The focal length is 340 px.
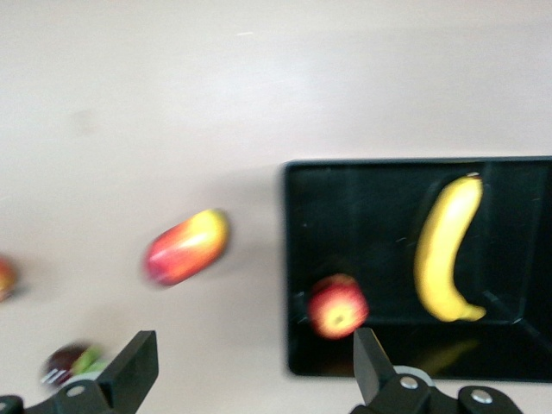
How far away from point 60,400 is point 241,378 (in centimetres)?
44.3

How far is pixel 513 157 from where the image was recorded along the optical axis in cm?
38.8

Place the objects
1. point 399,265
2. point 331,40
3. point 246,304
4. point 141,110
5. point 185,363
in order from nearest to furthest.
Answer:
point 331,40 → point 141,110 → point 399,265 → point 246,304 → point 185,363

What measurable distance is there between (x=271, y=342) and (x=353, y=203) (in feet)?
0.765

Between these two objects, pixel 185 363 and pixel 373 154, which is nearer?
pixel 373 154

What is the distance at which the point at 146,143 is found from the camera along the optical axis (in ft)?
1.378

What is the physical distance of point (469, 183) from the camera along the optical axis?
38.2 cm

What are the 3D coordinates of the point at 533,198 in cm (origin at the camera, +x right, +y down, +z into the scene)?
(31.1, -1.5, 40.5)

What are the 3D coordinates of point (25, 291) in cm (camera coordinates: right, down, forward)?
(-37.0, 11.9, 48.3)

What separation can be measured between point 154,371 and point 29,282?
453mm

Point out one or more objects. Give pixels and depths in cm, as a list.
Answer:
- dark mangosteen (74,363): 45.6 cm
- apple (338,305): 39.5 cm

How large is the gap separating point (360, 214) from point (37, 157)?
16.78 inches

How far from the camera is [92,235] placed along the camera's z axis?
1.491 ft

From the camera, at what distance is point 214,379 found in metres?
0.501

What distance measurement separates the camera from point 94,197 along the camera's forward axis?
44.1 centimetres

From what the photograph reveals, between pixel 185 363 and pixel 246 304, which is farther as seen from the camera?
pixel 185 363

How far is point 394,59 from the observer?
0.380 m

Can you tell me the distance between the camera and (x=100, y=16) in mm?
388
